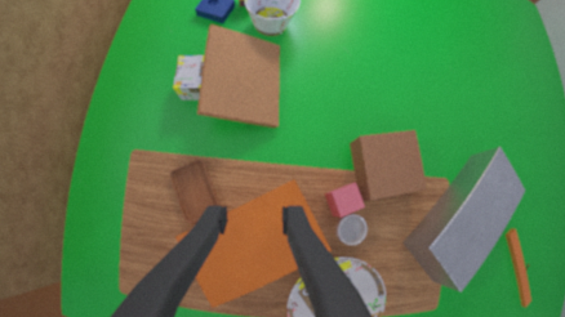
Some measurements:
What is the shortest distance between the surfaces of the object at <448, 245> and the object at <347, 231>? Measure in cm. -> 8 centimetres
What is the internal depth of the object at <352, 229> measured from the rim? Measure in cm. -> 2 centimetres
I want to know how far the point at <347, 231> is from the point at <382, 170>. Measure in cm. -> 12 centimetres
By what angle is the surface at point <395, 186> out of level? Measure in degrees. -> 0 degrees
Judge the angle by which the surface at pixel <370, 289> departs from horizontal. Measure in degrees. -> 40 degrees
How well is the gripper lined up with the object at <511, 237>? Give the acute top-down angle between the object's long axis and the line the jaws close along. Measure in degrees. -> 64 degrees
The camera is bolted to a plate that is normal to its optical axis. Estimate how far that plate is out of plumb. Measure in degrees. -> 79 degrees
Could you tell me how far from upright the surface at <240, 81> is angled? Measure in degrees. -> 62 degrees
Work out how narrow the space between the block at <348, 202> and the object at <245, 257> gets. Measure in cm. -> 4 centimetres
